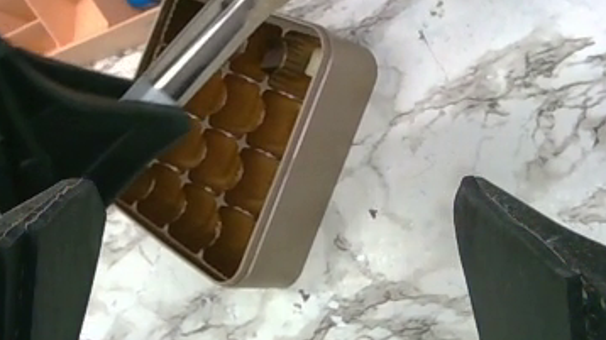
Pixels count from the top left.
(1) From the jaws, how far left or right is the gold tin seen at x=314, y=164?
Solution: Right by 1.5 cm
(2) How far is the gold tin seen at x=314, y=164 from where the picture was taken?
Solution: 44.2 cm
